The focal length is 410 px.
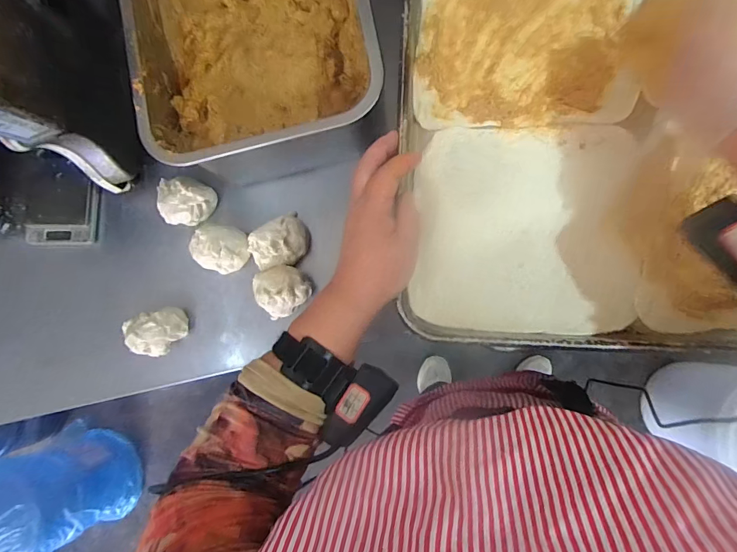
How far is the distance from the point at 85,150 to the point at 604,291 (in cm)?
59.1

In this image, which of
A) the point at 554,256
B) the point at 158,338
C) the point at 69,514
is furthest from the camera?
the point at 69,514

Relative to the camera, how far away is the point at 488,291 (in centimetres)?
36.9

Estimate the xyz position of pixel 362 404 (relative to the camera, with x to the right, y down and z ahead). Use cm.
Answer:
(-0.4, 10.3, 32.6)

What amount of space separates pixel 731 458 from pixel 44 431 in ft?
5.793

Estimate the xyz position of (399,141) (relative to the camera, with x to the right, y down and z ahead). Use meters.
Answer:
(0.028, -0.121, 0.366)

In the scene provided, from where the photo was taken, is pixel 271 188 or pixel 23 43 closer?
pixel 23 43

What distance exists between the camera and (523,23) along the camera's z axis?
37.9cm

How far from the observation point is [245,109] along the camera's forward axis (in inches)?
19.13

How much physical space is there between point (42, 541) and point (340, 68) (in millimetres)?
1321

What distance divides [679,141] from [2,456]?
1618mm

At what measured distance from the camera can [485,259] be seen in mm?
371

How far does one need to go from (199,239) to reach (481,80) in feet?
1.270

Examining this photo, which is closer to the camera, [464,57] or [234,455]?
[234,455]

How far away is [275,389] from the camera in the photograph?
319mm

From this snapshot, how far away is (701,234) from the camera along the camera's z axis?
0.273m

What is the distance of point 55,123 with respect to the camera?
1.389 feet

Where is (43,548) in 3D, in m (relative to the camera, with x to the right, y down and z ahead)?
(-0.818, 0.687, 1.026)

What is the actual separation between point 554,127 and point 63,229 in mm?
638

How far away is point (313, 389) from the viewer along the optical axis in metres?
0.331

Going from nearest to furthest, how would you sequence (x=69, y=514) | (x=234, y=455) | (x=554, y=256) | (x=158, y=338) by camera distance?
(x=234, y=455) < (x=554, y=256) < (x=158, y=338) < (x=69, y=514)

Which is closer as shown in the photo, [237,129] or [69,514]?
[237,129]

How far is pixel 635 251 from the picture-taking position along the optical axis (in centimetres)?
35.6
